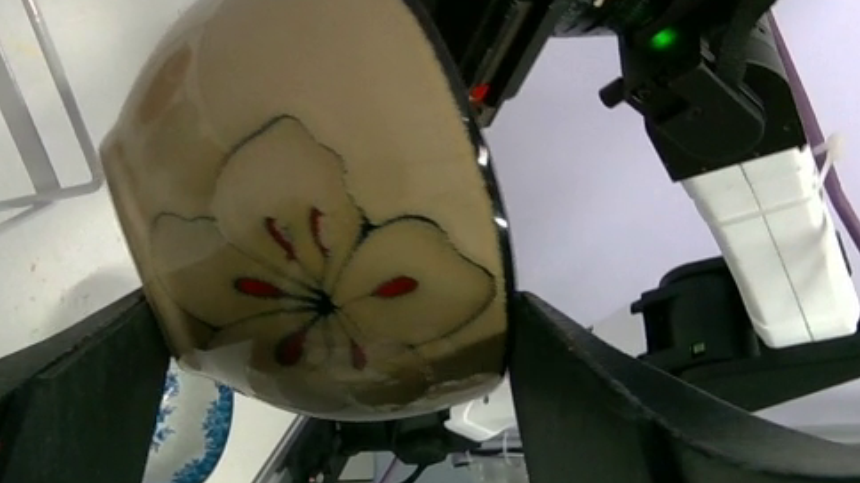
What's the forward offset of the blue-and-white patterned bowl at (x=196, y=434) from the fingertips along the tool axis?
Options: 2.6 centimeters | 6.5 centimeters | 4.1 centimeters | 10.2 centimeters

10.2 centimeters

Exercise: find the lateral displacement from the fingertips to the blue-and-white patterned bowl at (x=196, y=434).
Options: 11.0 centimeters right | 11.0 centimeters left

11.0 centimeters left

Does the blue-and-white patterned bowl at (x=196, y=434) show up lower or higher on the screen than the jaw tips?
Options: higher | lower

lower

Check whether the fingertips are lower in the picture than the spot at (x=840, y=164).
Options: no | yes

yes

